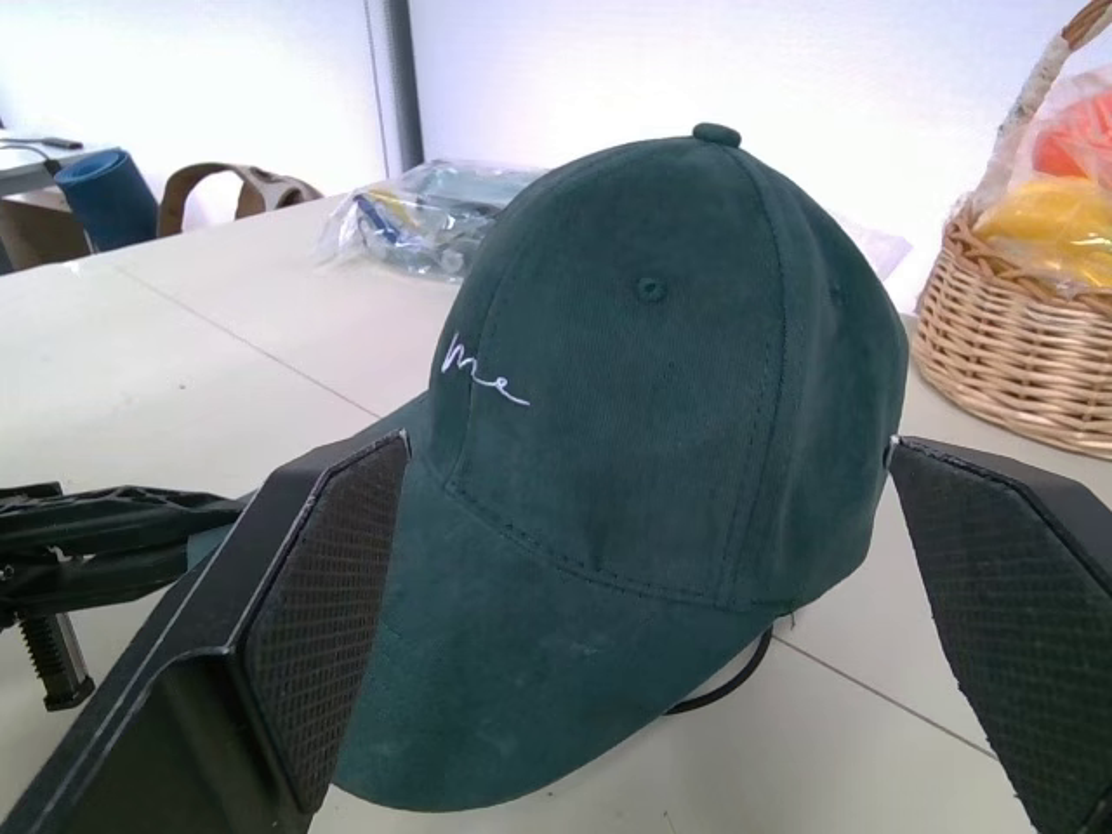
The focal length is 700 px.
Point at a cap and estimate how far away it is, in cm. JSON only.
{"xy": [654, 421], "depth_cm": 17.1}
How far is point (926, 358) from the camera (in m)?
0.485
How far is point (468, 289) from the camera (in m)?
0.203
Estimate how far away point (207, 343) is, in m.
0.557
